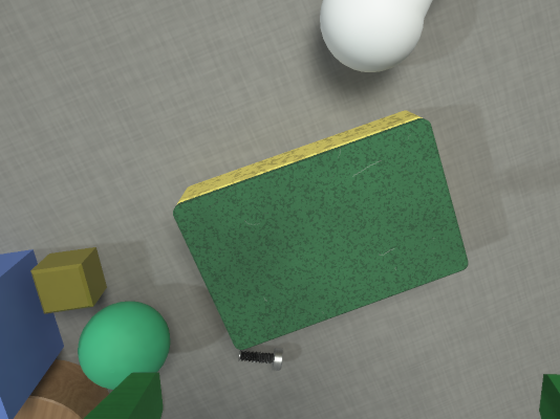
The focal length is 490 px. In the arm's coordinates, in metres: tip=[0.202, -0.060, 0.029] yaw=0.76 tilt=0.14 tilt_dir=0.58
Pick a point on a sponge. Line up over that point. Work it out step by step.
Sponge: at (323, 228)
Going straight down, the gripper lands at: (313, 226)
Gap right in the picture ≈ 0.004 m
Gap up in the picture ≈ -0.001 m
Picture right, in the arm's axes = (cos(yaw), sin(yaw)) = (cos(0.76), sin(0.76)) = (0.725, 0.689)
Picture up, in the arm's axes = (-sin(yaw), cos(yaw)) = (-0.689, 0.725)
Move = gap right × picture right + gap up × picture up = 0.004 × (0.725, 0.689) + (-0.001) × (-0.689, 0.725) = (0.004, 0.002) m
Target = tip + move = (0.202, -0.060) + (0.004, 0.002) = (0.206, -0.058) m
Length of the move = √(0.004² + 0.002²) = 0.004 m
Lined up before moving (within 0.02 m)? 0.004 < 0.02, so yes
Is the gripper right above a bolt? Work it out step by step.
Bolt: at (264, 357)
Going straight down, the gripper lands at: (313, 226)
Gap right in the picture ≈ -0.025 m
Gap up in the picture ≈ -0.081 m
Picture right, in the arm's axes = (cos(yaw), sin(yaw)) = (cos(0.76), sin(0.76)) = (0.725, 0.689)
Picture up, in the arm's axes = (-sin(yaw), cos(yaw)) = (-0.689, 0.725)
Move = gap right × picture right + gap up × picture up = -0.025 × (0.725, 0.689) + (-0.081) × (-0.689, 0.725) = (0.038, -0.076) m
Target = tip + move = (0.202, -0.060) + (0.038, -0.076) = (0.240, -0.136) m
Length of the move = √(0.038² + (-0.076)²) = 0.085 m
Lined up (within 0.02 m)? 0.085 ≥ 0.02, so no
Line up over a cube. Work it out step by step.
Cube: at (69, 280)
Going straight down, the gripper lands at: (313, 226)
Gap right in the picture ≈ -0.108 m
Gap up in the picture ≈ -0.025 m
Picture right, in the arm's axes = (cos(yaw), sin(yaw)) = (cos(0.76), sin(0.76)) = (0.725, 0.689)
Picture up, in the arm's axes = (-sin(yaw), cos(yaw)) = (-0.689, 0.725)
Move = gap right × picture right + gap up × picture up = -0.108 × (0.725, 0.689) + (-0.025) × (-0.689, 0.725) = (-0.061, -0.093) m
Target = tip + move = (0.202, -0.060) + (-0.061, -0.093) = (0.141, -0.153) m
Length of the move = √((-0.061)² + (-0.093)²) = 0.111 m
Lined up before moving (within 0.02 m)? 0.111 ≥ 0.02, so no
